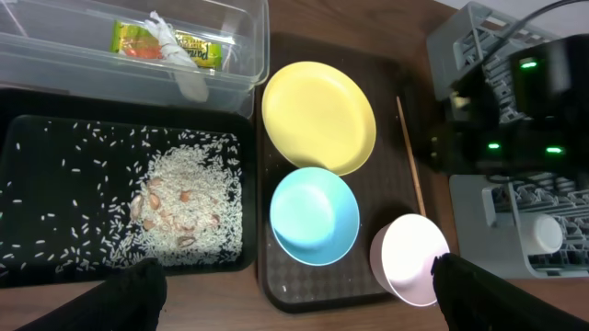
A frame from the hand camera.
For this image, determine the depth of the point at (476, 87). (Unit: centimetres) It's 36.0 centimetres away.
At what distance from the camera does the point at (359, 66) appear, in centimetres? Its depth is about 52.2 centimetres.
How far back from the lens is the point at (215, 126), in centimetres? I'd estimate 38.4 centimetres.
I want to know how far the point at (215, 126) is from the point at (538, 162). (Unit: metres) Roughly 0.356 metres.
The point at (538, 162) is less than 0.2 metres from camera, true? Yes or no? no
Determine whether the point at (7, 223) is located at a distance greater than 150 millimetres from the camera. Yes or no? yes
